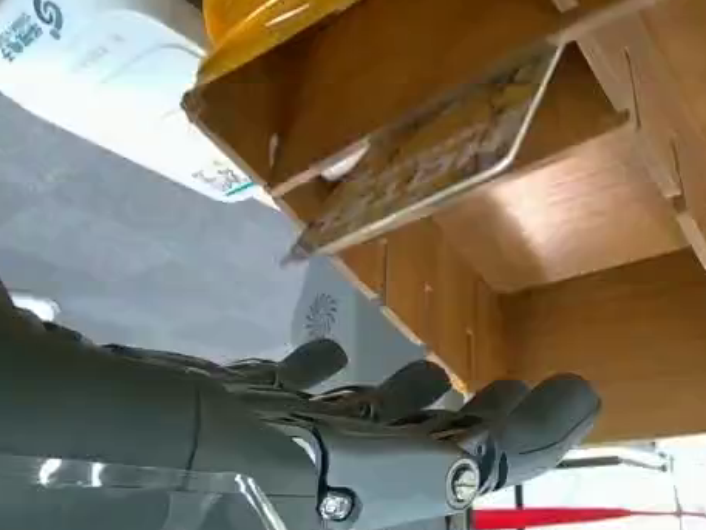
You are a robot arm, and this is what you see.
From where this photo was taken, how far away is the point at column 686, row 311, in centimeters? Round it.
22 cm from the camera.

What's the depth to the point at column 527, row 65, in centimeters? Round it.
Somewhere near 13 cm.

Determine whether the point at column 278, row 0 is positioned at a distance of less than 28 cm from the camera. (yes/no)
yes

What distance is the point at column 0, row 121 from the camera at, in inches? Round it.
Depth: 64 in.

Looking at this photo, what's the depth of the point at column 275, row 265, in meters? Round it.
Somewhere near 2.42 m.

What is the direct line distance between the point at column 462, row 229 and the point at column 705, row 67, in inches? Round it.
Best guess: 4 in.

